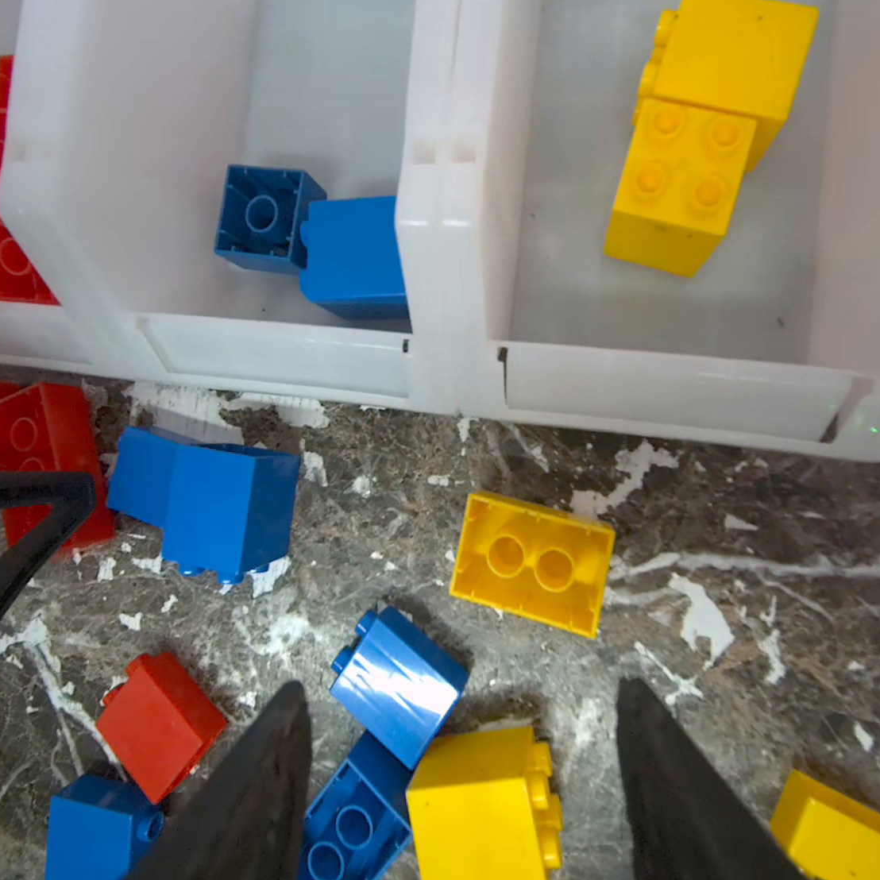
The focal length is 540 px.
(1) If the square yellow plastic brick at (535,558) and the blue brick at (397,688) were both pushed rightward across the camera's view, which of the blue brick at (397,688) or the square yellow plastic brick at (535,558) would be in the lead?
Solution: The square yellow plastic brick
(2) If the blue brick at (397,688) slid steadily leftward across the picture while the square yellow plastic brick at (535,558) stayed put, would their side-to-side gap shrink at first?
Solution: No
